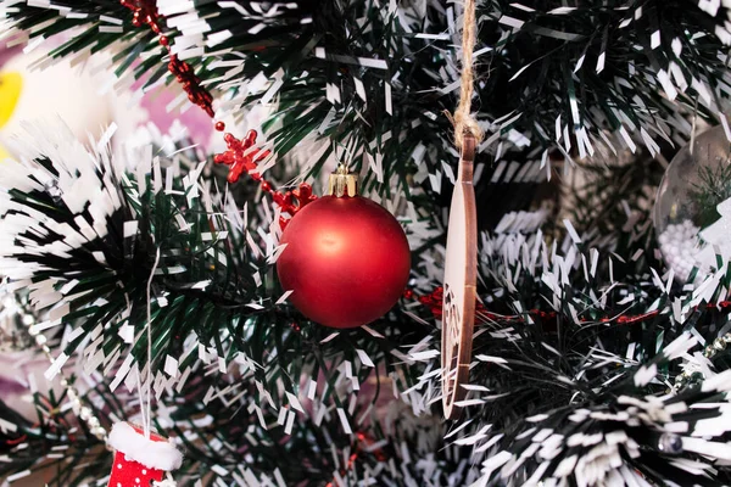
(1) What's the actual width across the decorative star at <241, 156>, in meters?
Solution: 0.024 m
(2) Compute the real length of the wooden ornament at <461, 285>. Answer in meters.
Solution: 0.107 m
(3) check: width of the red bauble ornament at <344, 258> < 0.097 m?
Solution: Yes
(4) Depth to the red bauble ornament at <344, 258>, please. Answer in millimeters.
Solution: 406 mm
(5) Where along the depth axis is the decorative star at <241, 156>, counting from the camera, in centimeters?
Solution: 45.8 cm
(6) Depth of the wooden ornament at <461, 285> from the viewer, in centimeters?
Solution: 37.2 cm
